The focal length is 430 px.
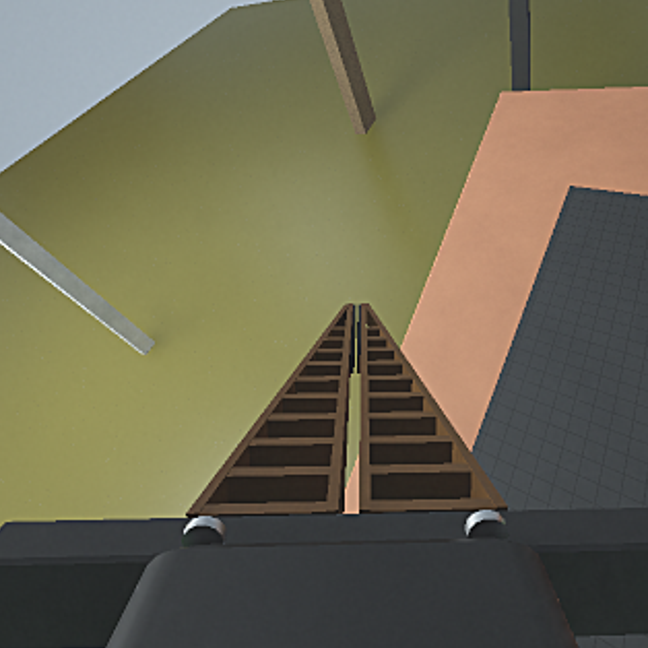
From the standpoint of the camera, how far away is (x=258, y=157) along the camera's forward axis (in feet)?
8.148

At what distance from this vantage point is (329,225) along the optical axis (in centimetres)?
192.9

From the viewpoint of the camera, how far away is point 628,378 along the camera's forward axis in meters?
0.368

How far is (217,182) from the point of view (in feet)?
8.116

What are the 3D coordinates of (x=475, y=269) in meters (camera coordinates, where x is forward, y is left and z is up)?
(0.485, -0.181, 0.073)

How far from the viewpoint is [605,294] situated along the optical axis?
1.345 ft

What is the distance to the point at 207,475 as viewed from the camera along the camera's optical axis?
1.499 m

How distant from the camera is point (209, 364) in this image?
1.738m

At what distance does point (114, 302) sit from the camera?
7.068 feet

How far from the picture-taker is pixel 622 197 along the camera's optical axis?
0.458 metres
